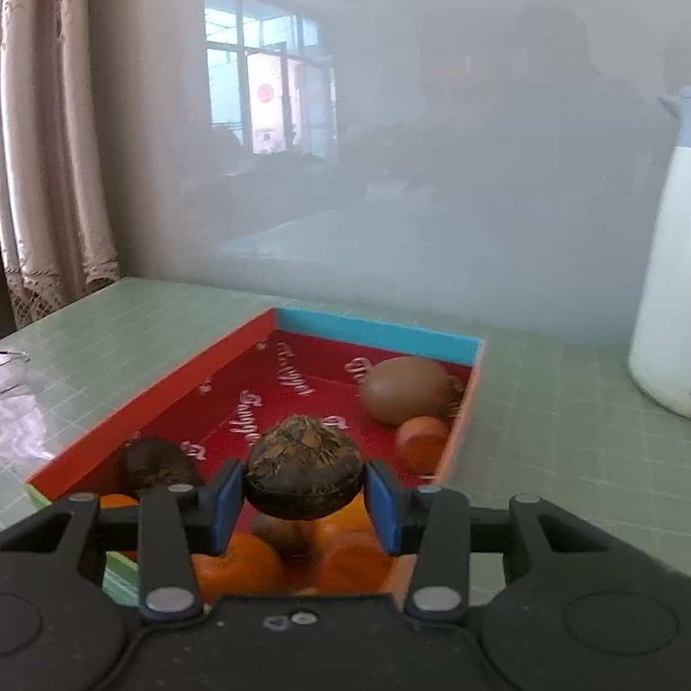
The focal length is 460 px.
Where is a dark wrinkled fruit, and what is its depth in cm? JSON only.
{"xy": [303, 472], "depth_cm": 11.5}
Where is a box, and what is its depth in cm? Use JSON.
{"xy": [286, 363], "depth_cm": 37.9}
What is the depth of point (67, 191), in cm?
64.1
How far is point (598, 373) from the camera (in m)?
0.350
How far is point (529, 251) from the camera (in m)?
0.416
